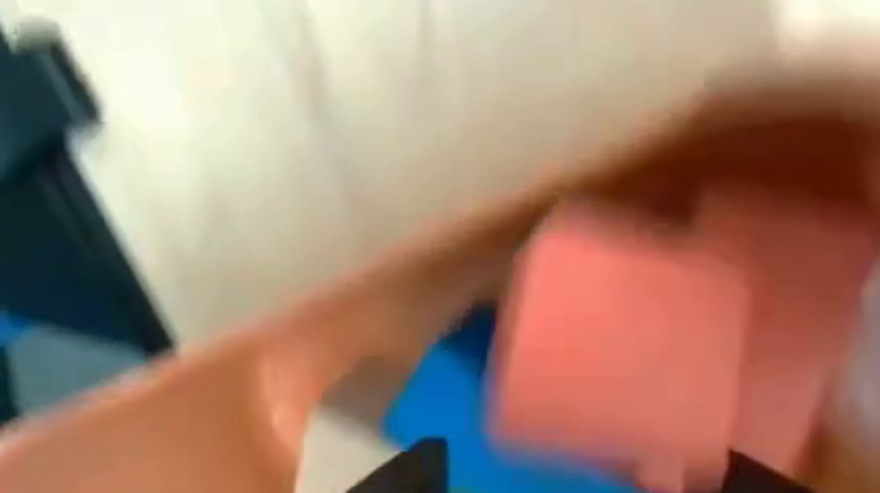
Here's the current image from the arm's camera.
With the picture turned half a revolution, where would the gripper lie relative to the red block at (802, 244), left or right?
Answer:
right
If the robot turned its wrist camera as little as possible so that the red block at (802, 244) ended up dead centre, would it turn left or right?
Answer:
right
